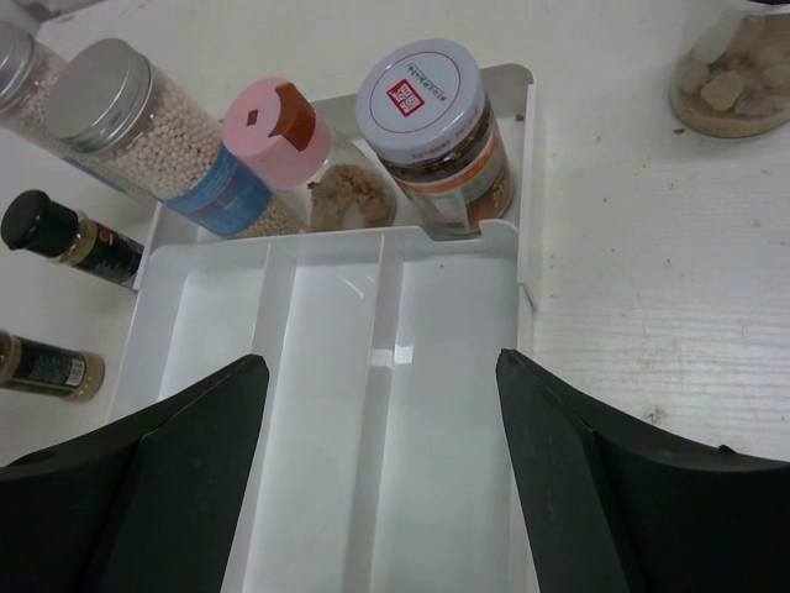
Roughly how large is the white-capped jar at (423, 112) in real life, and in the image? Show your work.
True size ≈ 10.4 cm
Endpoints: (402, 47), (464, 234)
Apparent size = √((464 − 402)² + (234 − 47)²) = 197 px
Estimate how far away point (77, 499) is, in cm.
6.3
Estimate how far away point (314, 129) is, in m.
0.244
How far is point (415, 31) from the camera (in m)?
0.370
